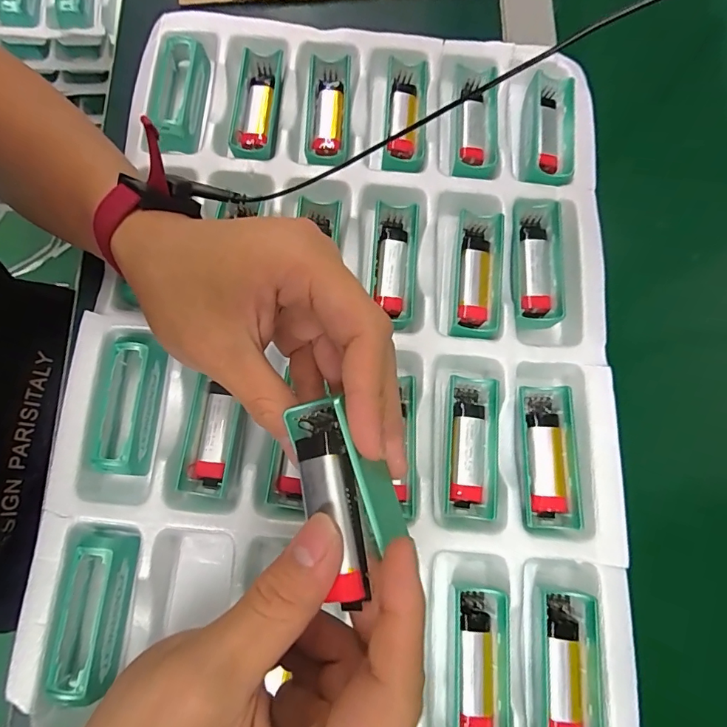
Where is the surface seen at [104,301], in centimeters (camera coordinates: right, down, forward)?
(-15.8, -3.8, 25.9)

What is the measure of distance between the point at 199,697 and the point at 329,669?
55mm

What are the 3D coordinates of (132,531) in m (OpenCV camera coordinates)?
(-0.131, 0.095, 0.239)

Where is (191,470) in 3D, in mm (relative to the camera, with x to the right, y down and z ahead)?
(-98, 61, 242)

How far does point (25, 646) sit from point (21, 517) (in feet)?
0.37

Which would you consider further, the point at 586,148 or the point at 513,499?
the point at 586,148

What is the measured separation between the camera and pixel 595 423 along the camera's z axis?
0.27 m

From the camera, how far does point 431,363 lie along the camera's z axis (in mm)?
277

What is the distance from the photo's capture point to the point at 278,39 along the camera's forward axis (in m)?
0.32

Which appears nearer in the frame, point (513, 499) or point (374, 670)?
point (374, 670)

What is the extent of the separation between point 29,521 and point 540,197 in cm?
42.0

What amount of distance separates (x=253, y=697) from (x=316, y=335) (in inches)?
5.01

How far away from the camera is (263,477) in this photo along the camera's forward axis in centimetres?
24.7

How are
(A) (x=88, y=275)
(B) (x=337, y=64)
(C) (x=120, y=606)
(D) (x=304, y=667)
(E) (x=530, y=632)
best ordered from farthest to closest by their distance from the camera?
(B) (x=337, y=64) > (A) (x=88, y=275) > (E) (x=530, y=632) > (C) (x=120, y=606) > (D) (x=304, y=667)

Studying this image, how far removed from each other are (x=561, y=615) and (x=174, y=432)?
0.24 m

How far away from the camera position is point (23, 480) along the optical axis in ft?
0.96

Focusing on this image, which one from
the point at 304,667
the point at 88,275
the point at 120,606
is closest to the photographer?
the point at 304,667

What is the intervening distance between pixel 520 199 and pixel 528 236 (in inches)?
1.04

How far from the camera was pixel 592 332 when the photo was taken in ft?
0.95

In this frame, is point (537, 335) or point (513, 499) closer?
point (513, 499)

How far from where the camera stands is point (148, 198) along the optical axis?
7.46 inches

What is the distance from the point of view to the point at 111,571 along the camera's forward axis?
0.22 m

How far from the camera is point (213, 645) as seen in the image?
12.2 cm
